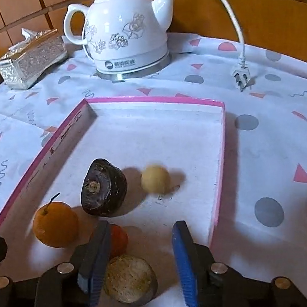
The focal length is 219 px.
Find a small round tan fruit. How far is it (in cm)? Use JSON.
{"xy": [154, 179], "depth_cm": 18.5}
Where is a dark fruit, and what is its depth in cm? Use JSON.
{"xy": [103, 193], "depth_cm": 17.7}
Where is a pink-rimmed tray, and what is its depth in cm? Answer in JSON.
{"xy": [219, 168], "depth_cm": 17.9}
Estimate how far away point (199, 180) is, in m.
0.20
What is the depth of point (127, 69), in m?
0.36
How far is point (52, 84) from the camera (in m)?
0.43
